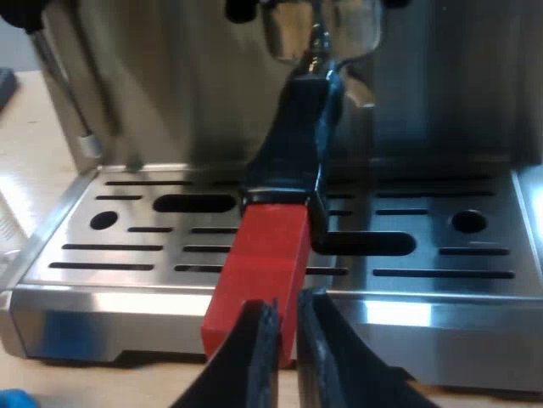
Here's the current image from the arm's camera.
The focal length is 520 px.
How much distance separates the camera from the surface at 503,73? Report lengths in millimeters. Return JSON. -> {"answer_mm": 288}
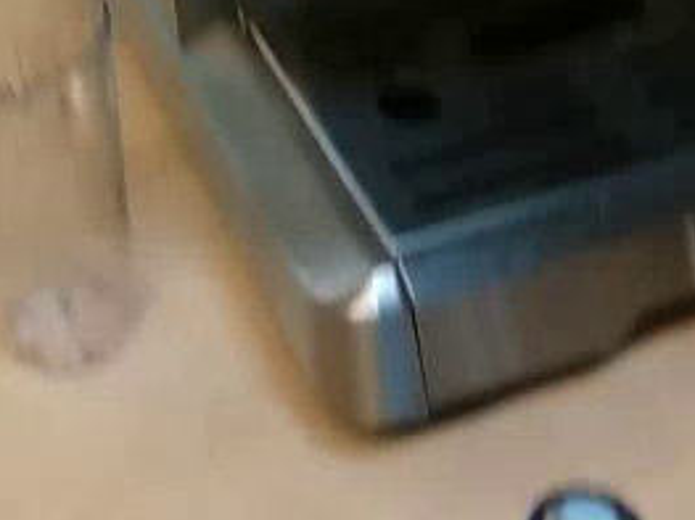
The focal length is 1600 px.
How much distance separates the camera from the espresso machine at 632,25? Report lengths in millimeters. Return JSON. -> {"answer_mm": 480}
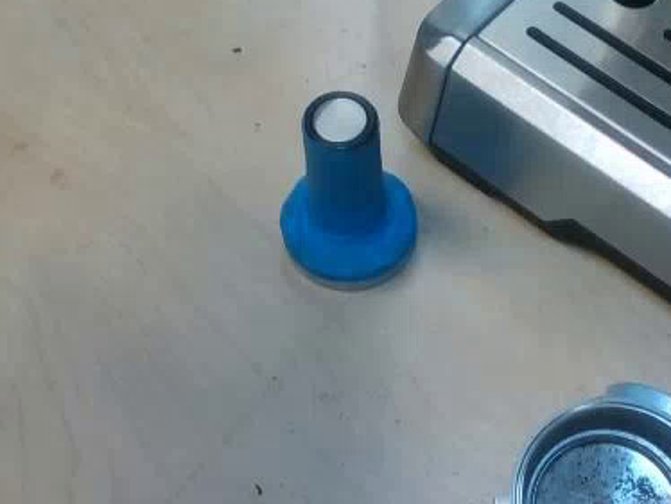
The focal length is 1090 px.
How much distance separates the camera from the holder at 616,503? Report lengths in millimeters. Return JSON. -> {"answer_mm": 314}
